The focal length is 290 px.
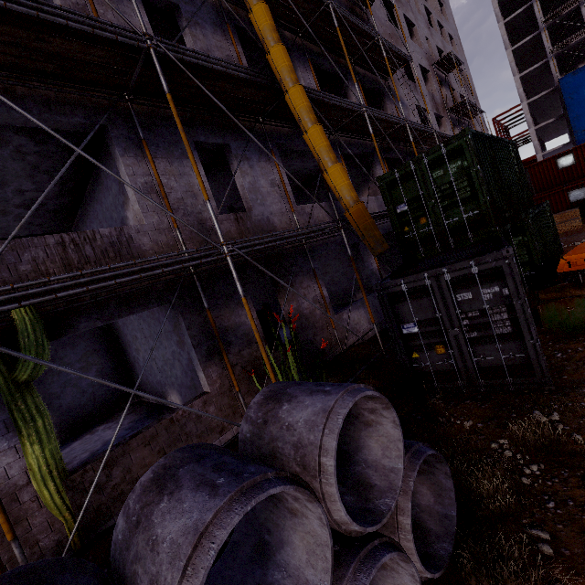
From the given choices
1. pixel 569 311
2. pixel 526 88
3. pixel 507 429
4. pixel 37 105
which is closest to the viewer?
pixel 507 429

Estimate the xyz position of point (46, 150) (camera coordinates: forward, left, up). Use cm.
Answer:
(706, 594, 343)

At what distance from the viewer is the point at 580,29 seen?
41031mm

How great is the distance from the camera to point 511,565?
9.48 feet

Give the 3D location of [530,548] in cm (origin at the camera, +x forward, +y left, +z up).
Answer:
(295, -240, -258)

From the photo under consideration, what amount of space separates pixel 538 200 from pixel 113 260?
2861 cm

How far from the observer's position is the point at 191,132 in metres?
7.64

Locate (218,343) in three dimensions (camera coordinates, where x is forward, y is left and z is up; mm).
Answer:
(6762, 1701, -1173)

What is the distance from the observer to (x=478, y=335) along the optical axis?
5.48 meters

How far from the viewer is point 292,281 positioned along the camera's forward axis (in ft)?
29.8

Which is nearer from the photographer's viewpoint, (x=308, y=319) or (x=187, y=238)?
(x=187, y=238)

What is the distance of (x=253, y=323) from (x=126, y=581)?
3.96 meters

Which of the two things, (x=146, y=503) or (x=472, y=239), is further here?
(x=472, y=239)

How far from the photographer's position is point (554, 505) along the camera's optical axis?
130 inches

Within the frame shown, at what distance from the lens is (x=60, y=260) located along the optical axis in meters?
5.25

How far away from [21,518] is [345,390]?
212 inches

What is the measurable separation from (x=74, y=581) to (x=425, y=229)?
28.4 feet

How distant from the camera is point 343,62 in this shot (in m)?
14.3

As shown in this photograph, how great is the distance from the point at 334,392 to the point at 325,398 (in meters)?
0.09

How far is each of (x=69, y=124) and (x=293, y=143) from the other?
6735mm

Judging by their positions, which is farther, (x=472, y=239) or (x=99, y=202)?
(x=99, y=202)

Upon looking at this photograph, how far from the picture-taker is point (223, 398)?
22.4 ft

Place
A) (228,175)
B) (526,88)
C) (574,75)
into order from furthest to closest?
(526,88), (574,75), (228,175)
